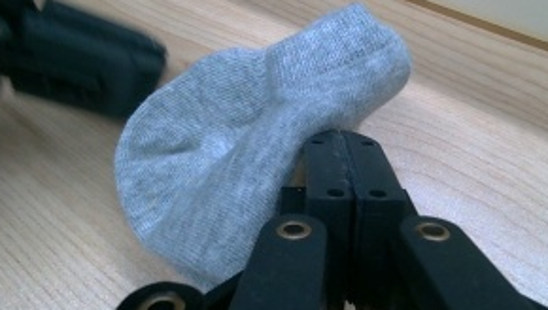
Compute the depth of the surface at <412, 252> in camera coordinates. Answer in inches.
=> About 2.5 in.
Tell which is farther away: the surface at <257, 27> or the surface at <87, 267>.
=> The surface at <257, 27>, by depth.
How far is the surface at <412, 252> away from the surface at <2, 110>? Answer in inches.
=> I get 7.0 in.
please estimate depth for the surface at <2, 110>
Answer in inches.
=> About 6.9 in from the camera.
